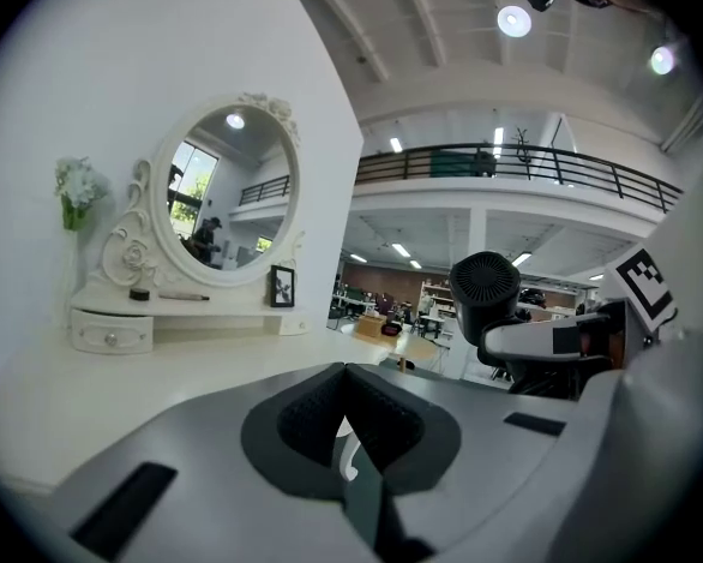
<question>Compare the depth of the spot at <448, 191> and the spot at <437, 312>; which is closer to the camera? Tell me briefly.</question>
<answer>It looks like the spot at <448, 191> is nearer.</answer>
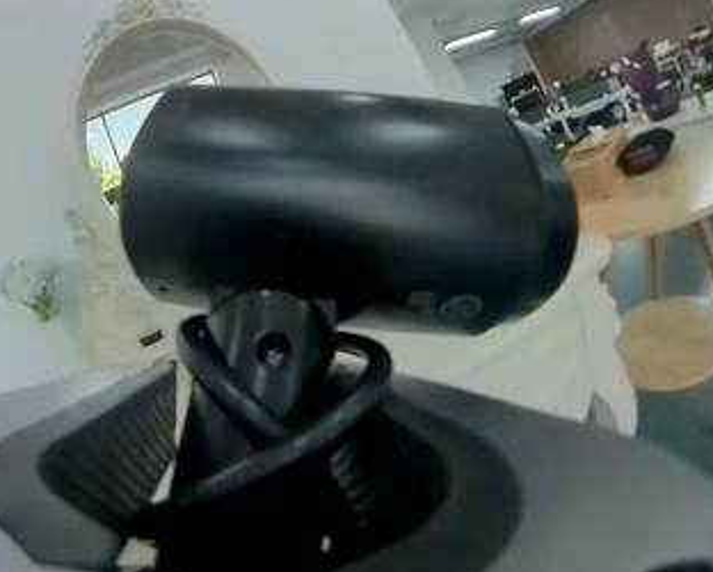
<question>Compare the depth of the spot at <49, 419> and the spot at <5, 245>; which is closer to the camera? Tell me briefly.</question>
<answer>It looks like the spot at <49, 419> is nearer.</answer>
